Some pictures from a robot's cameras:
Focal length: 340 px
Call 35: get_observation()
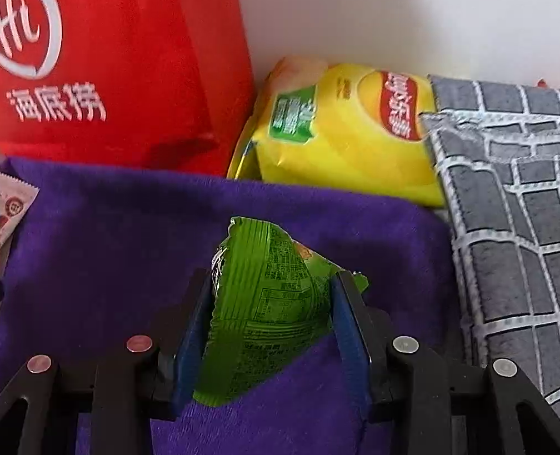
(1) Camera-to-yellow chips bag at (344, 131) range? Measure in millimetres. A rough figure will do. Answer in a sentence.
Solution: The depth is 207 mm.
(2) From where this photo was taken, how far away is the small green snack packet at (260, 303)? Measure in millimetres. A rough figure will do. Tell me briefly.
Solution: Roughly 104 mm from the viewpoint.
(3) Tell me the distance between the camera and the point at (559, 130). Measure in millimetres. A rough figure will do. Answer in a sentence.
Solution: It's about 179 mm away.
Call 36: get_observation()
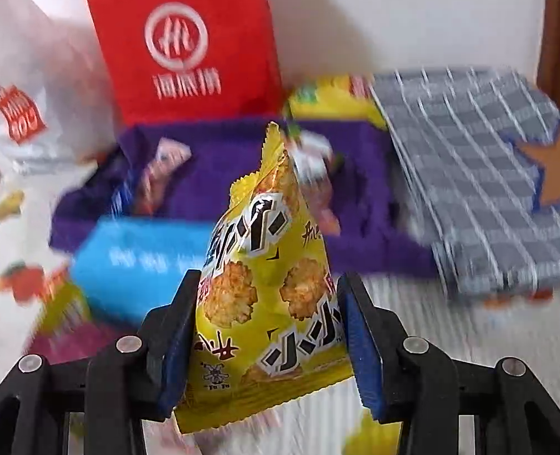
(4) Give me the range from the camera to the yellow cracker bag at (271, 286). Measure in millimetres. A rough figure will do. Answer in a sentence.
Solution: That's 92 mm.
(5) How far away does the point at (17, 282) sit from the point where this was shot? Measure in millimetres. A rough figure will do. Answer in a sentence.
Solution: It's about 294 mm away.
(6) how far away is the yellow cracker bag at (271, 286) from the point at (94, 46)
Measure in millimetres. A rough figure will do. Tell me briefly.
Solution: 567 mm
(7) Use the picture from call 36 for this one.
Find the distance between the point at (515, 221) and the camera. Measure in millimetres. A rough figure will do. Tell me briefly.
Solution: 258 mm or so.
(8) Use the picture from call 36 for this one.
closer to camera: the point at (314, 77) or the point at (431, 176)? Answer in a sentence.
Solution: It looks like the point at (431, 176) is nearer.
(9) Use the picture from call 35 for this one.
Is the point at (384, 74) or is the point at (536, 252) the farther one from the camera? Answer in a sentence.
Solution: The point at (384, 74) is deeper.
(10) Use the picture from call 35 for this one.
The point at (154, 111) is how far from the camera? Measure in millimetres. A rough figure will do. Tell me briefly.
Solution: Depth: 172 mm.
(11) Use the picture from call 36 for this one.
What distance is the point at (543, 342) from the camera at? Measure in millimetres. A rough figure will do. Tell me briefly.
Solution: Somewhere near 197 mm.
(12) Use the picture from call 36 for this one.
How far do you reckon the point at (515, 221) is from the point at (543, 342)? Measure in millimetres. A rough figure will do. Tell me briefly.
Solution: Estimated: 113 mm.
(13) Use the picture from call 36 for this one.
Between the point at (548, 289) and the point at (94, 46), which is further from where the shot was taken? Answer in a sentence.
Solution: My answer is the point at (94, 46).
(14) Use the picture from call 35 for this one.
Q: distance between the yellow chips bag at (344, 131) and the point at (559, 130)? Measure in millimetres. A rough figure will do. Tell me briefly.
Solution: Just about 165 mm.
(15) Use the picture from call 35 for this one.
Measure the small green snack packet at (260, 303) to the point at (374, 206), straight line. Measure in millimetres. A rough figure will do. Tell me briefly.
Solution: Around 107 mm.
